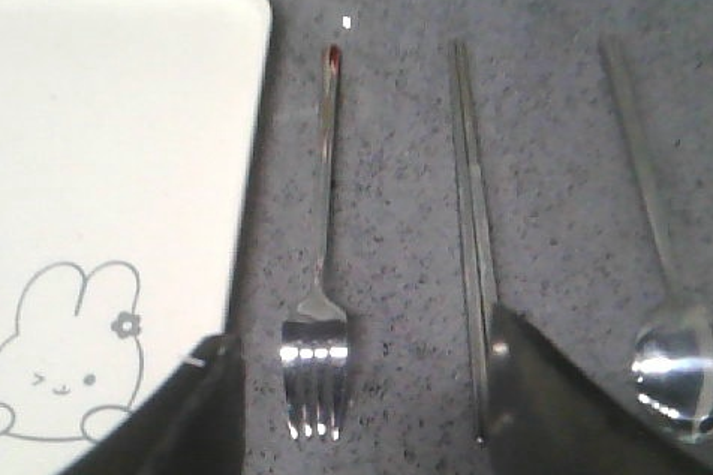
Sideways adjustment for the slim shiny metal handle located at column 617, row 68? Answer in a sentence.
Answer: The TCP must translate sideways to align with the slim shiny metal handle located at column 617, row 68, by 0.115 metres to the right.
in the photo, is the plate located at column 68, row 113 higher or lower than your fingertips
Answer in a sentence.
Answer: The plate located at column 68, row 113 is higher in the photo.
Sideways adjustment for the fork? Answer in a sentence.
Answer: The TCP must translate sideways to align with the fork, by 0.019 metres to the left.
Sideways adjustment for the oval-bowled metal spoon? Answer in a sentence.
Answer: The TCP must translate sideways to align with the oval-bowled metal spoon, by 0.113 metres to the right.
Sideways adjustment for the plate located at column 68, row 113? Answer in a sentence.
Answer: The TCP must translate sideways to align with the plate located at column 68, row 113, by 0.139 metres to the left.
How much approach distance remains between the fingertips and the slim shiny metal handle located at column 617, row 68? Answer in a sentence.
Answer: The approach-axis offset between the TCP and the slim shiny metal handle located at column 617, row 68 is 0.237 metres.
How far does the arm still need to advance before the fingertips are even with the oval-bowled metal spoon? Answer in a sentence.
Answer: The oval-bowled metal spoon lies ahead of the gripper tips, along the gripper axis, by 0.124 metres.
